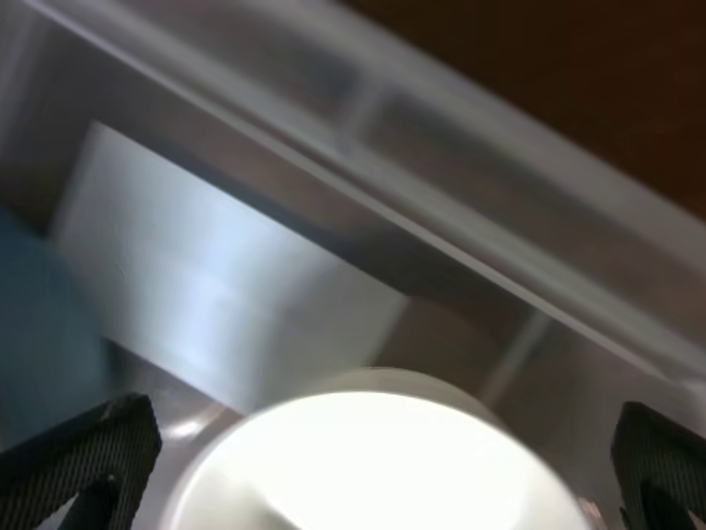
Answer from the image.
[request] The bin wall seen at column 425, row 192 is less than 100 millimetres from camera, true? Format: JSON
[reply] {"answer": false}
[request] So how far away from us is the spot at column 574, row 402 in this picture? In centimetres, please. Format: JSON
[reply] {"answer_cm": 16.9}
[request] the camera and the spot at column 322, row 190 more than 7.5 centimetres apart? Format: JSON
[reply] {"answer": true}
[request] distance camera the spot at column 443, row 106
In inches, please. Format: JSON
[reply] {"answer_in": 6.3}
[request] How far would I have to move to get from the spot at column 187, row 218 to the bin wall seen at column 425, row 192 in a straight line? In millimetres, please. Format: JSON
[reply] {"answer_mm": 87}
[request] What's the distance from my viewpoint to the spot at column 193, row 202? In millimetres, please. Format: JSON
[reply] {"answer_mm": 176}
